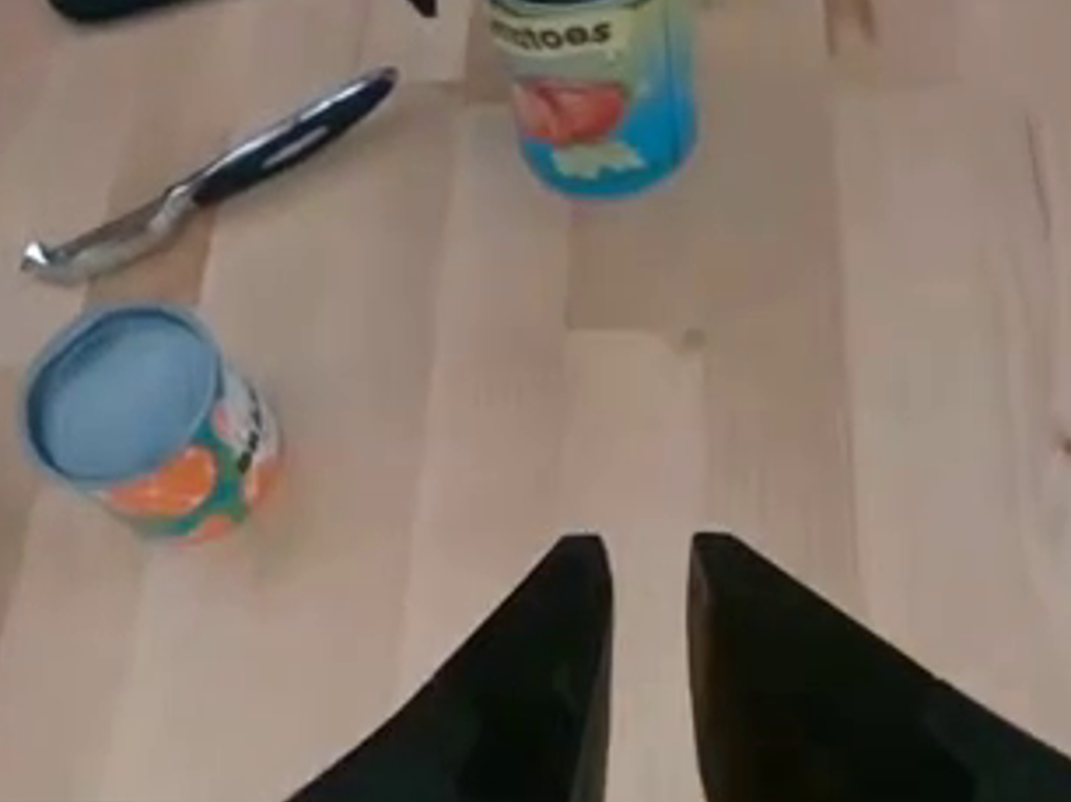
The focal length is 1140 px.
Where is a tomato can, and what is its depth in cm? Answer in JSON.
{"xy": [600, 40], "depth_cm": 34.3}
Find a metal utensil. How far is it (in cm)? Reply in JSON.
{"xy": [110, 246], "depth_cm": 43.6}
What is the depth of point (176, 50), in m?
0.48
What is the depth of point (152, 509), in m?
0.35
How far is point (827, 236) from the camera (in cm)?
39.5
